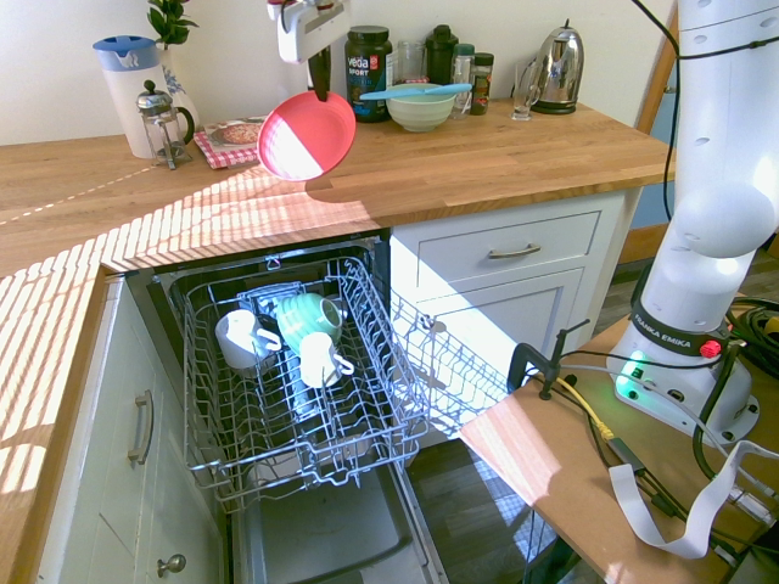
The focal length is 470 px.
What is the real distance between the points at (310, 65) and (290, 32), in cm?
11.1
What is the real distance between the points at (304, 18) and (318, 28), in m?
0.046
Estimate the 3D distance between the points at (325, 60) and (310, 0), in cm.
11.4
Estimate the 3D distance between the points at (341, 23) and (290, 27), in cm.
15.4
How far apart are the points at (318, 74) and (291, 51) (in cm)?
10.7
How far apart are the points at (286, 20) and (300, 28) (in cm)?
2.4
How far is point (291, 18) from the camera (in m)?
0.730
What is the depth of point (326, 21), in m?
0.812
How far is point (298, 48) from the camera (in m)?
0.758
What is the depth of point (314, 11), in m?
0.767
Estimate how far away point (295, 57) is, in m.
0.761
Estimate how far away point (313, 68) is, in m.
0.852
